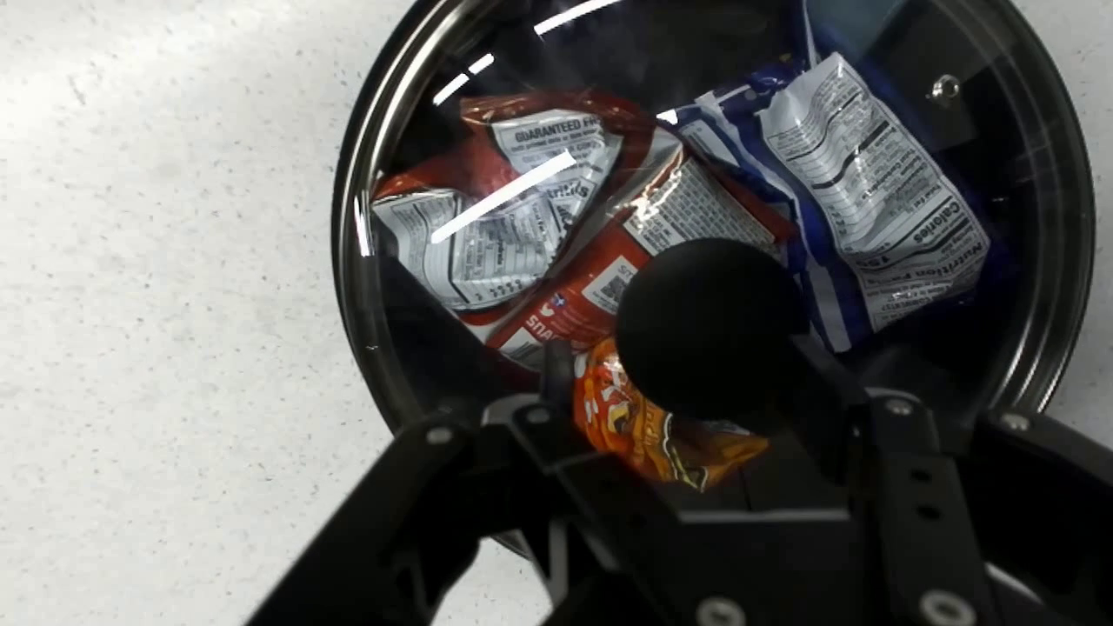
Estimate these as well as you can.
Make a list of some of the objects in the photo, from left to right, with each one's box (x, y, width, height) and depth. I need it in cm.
1. black cooking pot: [332, 0, 763, 429]; 23.9 cm
2. red snack bag: [372, 137, 191, 199]; 24.0 cm
3. red snack bag: [461, 91, 195, 139]; 21.9 cm
4. red snack bag: [488, 129, 307, 241]; 22.9 cm
5. orange snack bag: [573, 338, 196, 153]; 26.7 cm
6. blue snack bag: [676, 14, 327, 338]; 24.6 cm

